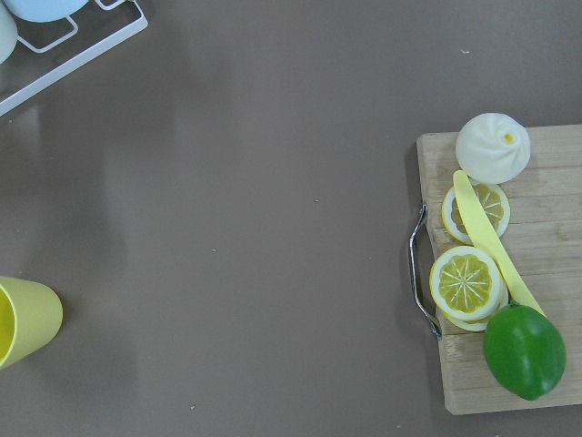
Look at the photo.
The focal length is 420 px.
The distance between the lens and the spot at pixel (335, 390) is 35 centimeters.
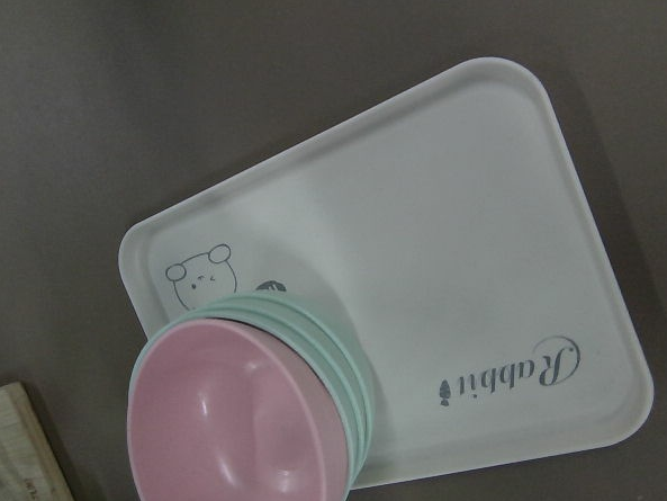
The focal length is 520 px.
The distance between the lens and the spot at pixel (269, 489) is 33 centimeters.
